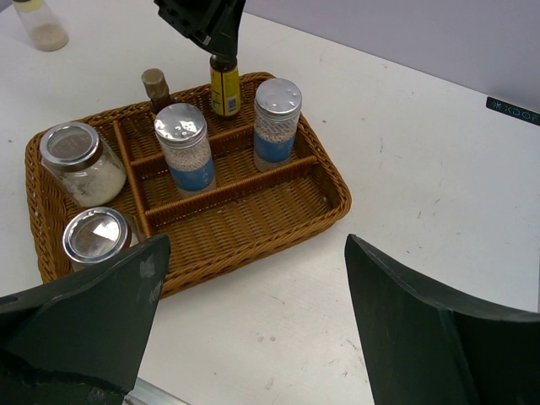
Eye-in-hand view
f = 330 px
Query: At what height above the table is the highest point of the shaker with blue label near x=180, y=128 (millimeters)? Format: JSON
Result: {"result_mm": 158}
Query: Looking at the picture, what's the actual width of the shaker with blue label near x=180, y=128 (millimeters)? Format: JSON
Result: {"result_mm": 54}
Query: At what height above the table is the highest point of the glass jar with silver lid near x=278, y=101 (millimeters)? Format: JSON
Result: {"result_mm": 158}
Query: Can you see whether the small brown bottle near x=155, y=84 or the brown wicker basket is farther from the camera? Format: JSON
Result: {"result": "brown wicker basket"}
